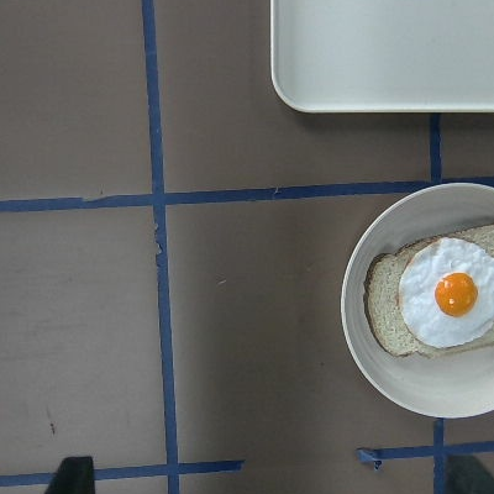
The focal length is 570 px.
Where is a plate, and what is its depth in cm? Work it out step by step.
Pixel: (469, 383)
Opposite edges: (456, 183), (456, 416)
Apparent size = 416 − 183 = 233 px
Physical size ≈ 19.9 cm
Depth = focal length × physical size ÷ apparent size = 570 × 19.9 ÷ 233 = 48.7 cm
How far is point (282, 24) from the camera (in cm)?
47.8
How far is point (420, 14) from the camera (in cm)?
48.2
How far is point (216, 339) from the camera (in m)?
0.500
